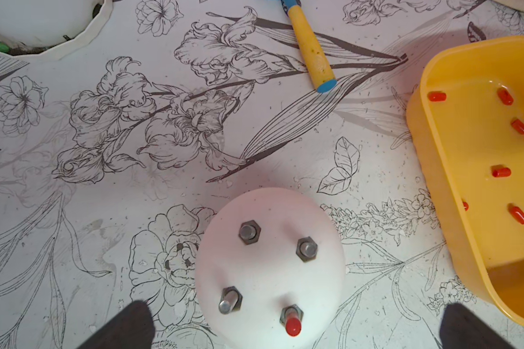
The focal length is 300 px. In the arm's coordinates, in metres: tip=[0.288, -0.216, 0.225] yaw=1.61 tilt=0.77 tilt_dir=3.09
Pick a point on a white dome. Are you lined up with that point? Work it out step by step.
White dome: at (269, 272)
Where the gripper would land if it went straight down: (285, 285)
Gap right in the picture ≈ -0.011 m
Gap up in the picture ≈ 0.007 m
Picture right, in the arm's axes = (cos(yaw), sin(yaw)) = (cos(1.61), sin(1.61)) = (-0.039, 0.999)
Picture up, in the arm's axes = (-sin(yaw), cos(yaw)) = (-0.999, -0.039)
Move = gap right × picture right + gap up × picture up = -0.011 × (-0.039, 0.999) + 0.007 × (-0.999, -0.039) = (-0.007, -0.011) m
Goal = tip + move = (0.288, -0.216) + (-0.007, -0.011) = (0.281, -0.227) m
Distance to move = √((-0.007)² + (-0.011)²) = 0.013 m
Lined up (within 0.02 m)? 0.013 < 0.02, so yes
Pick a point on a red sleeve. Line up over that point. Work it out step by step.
Red sleeve: at (292, 325)
Where the gripper would land if it went straight down: (285, 285)
Gap right in the picture ≈ 0.002 m
Gap up in the picture ≈ -0.018 m
Picture right, in the arm's axes = (cos(yaw), sin(yaw)) = (cos(1.61), sin(1.61)) = (-0.039, 0.999)
Picture up, in the arm's axes = (-sin(yaw), cos(yaw)) = (-0.999, -0.039)
Move = gap right × picture right + gap up × picture up = 0.002 × (-0.039, 0.999) + (-0.018) × (-0.999, -0.039) = (0.018, 0.003) m
Goal = tip + move = (0.288, -0.216) + (0.018, 0.003) = (0.306, -0.213) m
Distance to move = √(0.018² + 0.003²) = 0.018 m
Already lined up (within 0.02 m)? 0.018 < 0.02, so yes
